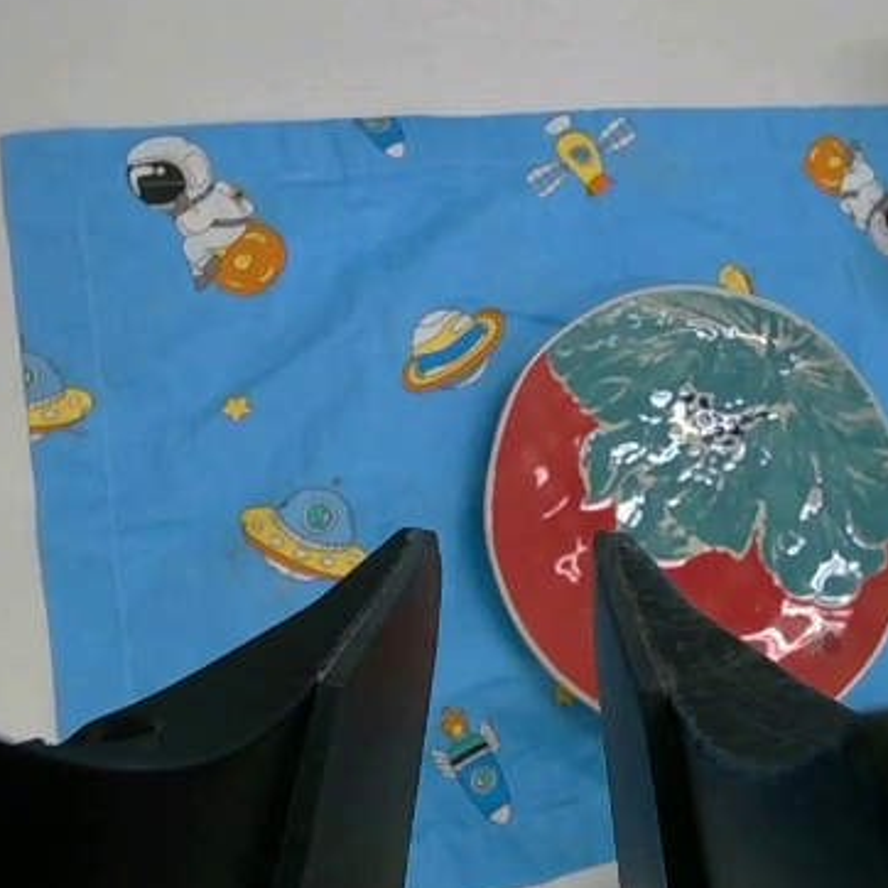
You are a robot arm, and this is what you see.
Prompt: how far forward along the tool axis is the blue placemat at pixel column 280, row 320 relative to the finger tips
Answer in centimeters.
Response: Approximately 23 cm.

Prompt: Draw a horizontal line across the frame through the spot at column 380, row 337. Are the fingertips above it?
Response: No.

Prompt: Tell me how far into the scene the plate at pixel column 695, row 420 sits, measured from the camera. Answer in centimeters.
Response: Somewhere near 47 cm.

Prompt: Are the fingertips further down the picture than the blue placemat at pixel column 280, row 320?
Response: Yes.

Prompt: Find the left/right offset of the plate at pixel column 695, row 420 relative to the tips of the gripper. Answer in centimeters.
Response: Roughly 8 cm right for the plate at pixel column 695, row 420.

